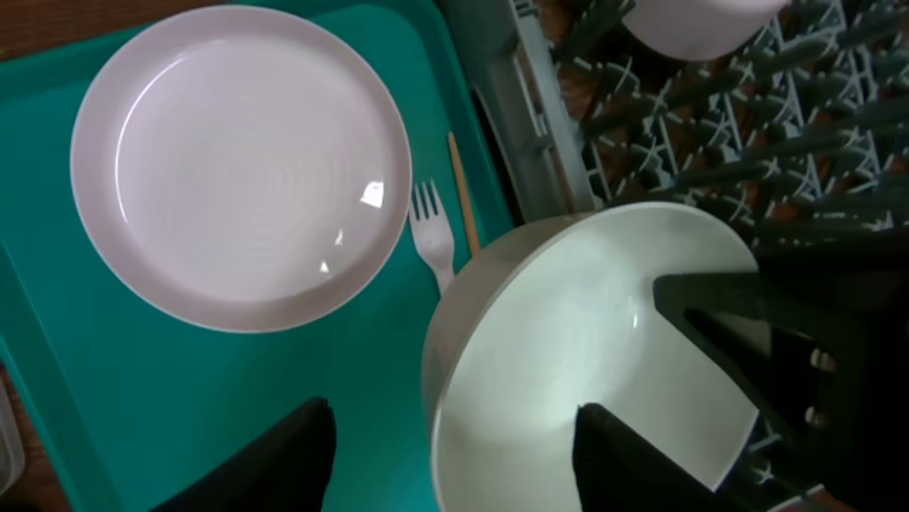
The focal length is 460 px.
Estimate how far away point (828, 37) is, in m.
0.317
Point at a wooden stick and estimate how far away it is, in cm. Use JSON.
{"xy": [462, 178], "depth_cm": 30.0}
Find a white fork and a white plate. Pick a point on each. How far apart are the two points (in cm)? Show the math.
White fork: at (433, 235), depth ≈ 29.8 cm
White plate: at (242, 164), depth ≈ 27.7 cm
Gap in the image plane ≈ 12.2 cm
Depth gap = 29.8 - 27.7 = 2.1 cm
Distance = √(gap in the image plane² + depth gap²) = √(12.2² + 2.1²) = 12.4 cm
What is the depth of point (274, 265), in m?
0.284
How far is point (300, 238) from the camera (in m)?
0.286
